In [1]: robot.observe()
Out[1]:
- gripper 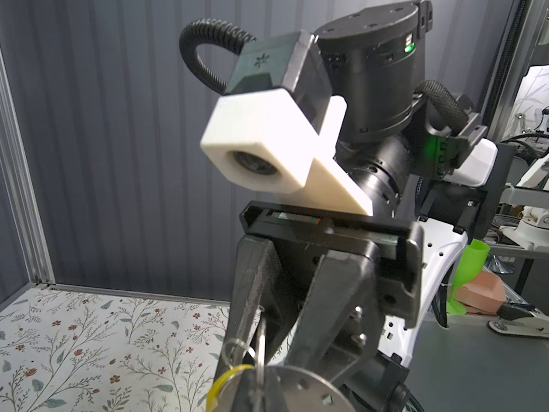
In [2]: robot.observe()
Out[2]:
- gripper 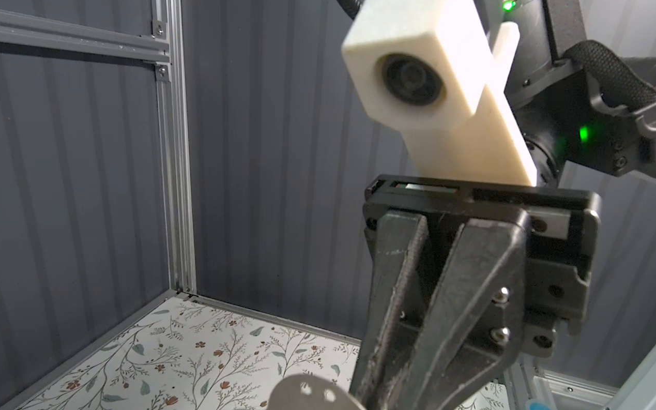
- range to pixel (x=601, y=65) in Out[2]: 0.171 metres
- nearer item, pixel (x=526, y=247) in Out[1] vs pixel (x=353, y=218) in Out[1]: Pixel (x=353, y=218) in Out[1]
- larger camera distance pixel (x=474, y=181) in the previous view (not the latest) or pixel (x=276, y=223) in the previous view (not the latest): Pixel (x=474, y=181) in the previous view (not the latest)
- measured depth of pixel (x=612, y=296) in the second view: 0.567 metres
